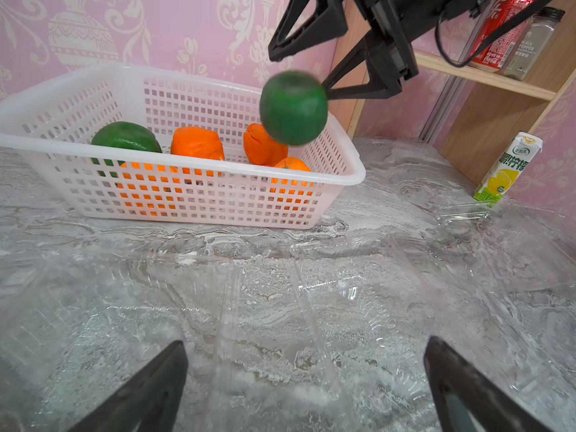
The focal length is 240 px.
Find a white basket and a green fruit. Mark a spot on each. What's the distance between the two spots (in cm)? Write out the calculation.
White basket: pixel (46, 122), depth ≈ 24.1 cm
Green fruit: pixel (293, 104), depth ≈ 22.7 cm
Difference in the image plane ≈ 24.7 cm
Depth difference = 24.1 − 22.7 = 1.4 cm
Straight-line distance = √(difference in the image plane² + depth difference²) = √(24.7² + 1.4²) = 24.7 cm
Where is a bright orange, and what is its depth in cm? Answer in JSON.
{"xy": [265, 152], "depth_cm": 38.8}
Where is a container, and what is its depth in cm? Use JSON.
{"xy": [545, 20], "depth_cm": 43.4}
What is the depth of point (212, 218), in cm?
29.0
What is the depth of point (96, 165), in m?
0.211
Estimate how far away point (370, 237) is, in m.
0.364
